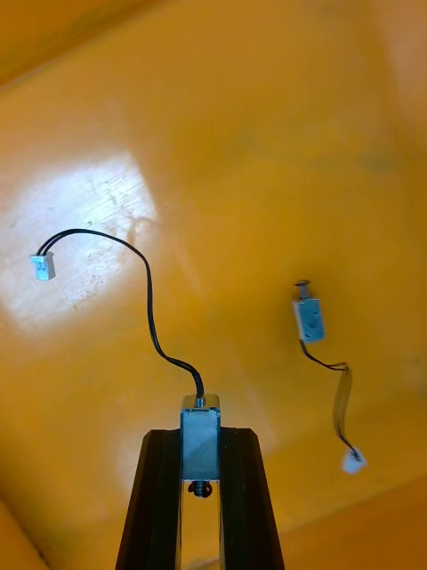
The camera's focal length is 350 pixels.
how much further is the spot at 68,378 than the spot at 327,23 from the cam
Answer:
approx. 1.2 inches
